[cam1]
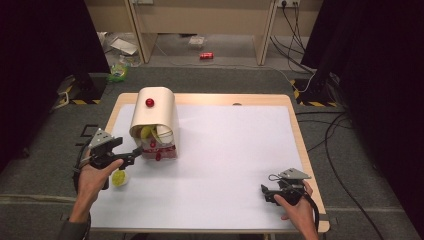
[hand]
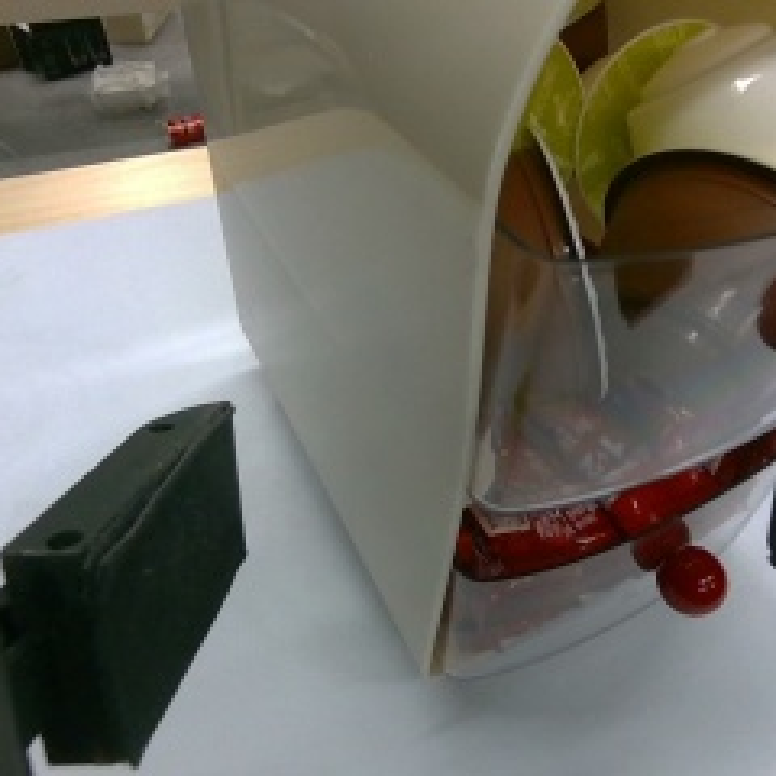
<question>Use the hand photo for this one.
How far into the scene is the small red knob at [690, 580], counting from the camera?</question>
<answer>Approx. 17.2 cm.</answer>
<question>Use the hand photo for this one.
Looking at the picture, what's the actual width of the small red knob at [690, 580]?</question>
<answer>Approx. 1.6 cm.</answer>
